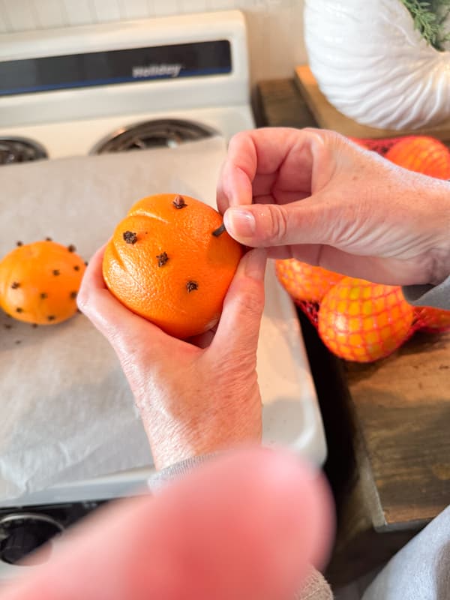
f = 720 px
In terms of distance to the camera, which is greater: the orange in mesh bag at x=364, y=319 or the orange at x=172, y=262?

orange in mesh bag

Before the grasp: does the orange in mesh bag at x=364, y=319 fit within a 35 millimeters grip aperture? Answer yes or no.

no

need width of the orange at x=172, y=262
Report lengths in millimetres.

80

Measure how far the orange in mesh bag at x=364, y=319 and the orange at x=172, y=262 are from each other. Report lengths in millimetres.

165

